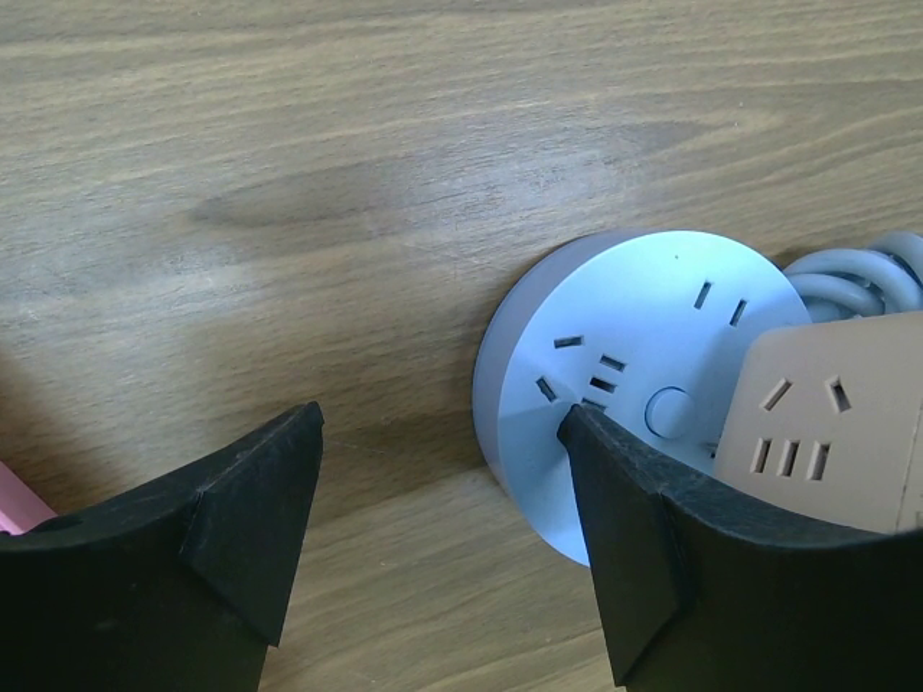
- Suppose the round white socket block at (629, 325) stays put and the gripper edges left from the camera's view. Does the gap between them shrink?
- No.
- If the pink plug at (23, 511) and the round white socket block at (629, 325) swapped places, on which side of the pink plug at (23, 511) would the round white socket block at (629, 325) then be in the image, left or right?
- Left.
- Once the picture is rotated 180 degrees, which would have the smaller top-origin y pixel value, the pink plug at (23, 511) or the round white socket block at (629, 325)?
- The pink plug.
